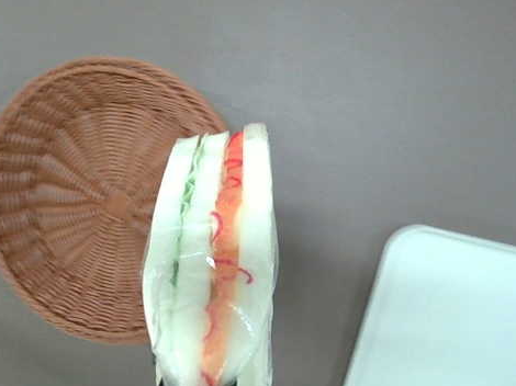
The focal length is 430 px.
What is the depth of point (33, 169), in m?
0.479
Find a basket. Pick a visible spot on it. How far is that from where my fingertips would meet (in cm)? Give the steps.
Where the fingertips would meet: pixel (203, 385), depth: about 16.3 cm
Basket: pixel (79, 147), depth: about 47.0 cm
Forward = object depth - fingertip depth = 47.0 - 16.3 = 30.7 cm
Right of the fingertips: about -16.0 cm
Down from the fingertips: about -16.5 cm
Distance = sqrt(forward^2 + right^2 + down^2) = sqrt(30.7^2 + (-16.0)^2 + (-16.5)^2) = 38.4 cm
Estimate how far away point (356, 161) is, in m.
0.442
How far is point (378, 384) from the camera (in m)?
0.479
